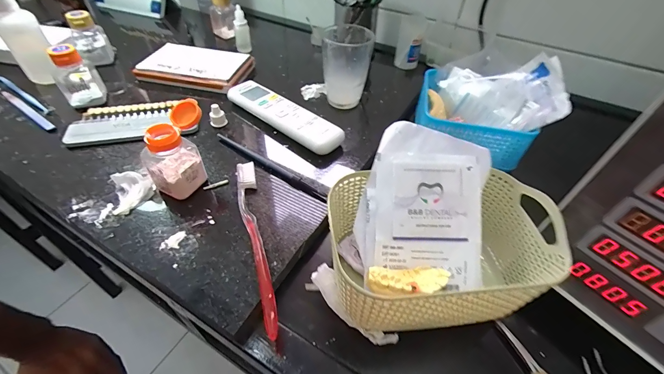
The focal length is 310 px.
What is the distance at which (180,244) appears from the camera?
28.2 cm

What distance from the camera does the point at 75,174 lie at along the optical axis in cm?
33.4

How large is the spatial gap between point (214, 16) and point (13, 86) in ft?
1.043

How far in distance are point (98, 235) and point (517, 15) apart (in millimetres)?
654

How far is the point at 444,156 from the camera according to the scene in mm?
268

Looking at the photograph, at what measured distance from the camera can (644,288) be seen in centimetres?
21.5

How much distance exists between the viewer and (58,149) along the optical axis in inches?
14.24

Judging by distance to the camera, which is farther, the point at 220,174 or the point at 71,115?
the point at 71,115

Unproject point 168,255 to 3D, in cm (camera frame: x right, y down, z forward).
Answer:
(-14.5, 6.1, 27.4)

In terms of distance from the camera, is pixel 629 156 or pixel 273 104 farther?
pixel 273 104

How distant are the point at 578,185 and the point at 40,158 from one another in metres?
0.523

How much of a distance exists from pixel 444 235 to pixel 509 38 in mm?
455

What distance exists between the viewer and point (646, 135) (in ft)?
0.629

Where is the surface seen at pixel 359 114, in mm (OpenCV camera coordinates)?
(41, -109, 464)

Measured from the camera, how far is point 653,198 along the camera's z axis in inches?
7.77

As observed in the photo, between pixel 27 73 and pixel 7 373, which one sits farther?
pixel 7 373

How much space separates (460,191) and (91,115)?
17.88 inches

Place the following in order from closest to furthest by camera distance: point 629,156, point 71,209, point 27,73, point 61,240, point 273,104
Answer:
point 629,156 < point 71,209 < point 273,104 < point 27,73 < point 61,240

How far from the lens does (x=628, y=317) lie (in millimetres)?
227

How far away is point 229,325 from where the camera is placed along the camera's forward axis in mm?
235

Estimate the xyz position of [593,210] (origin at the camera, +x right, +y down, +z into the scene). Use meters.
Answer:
(0.190, 0.017, 0.225)

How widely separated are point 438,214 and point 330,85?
0.836 ft

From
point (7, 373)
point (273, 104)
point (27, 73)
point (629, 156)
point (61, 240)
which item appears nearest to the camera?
point (629, 156)
